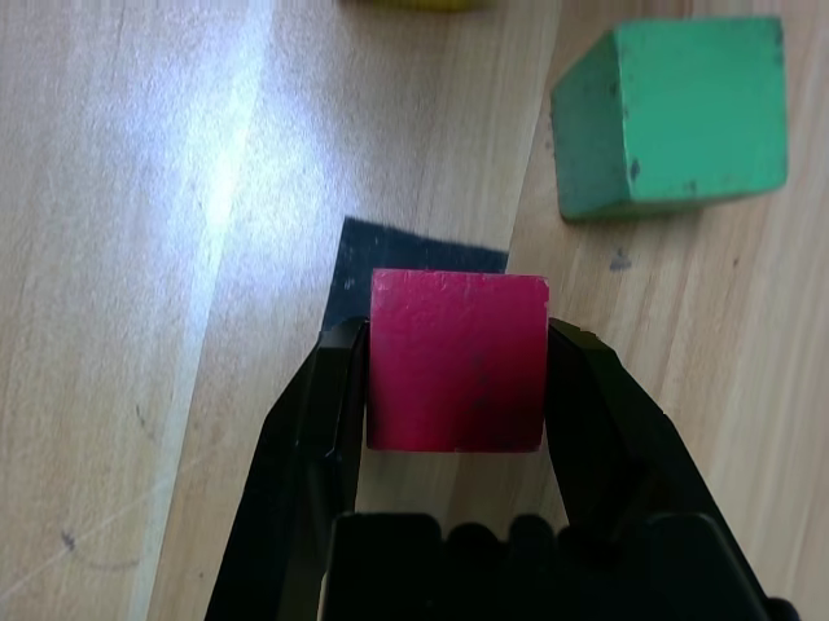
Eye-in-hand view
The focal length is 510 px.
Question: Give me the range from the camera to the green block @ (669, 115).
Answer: 11.4 cm

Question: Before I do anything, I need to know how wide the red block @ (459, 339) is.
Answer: 3.9 cm

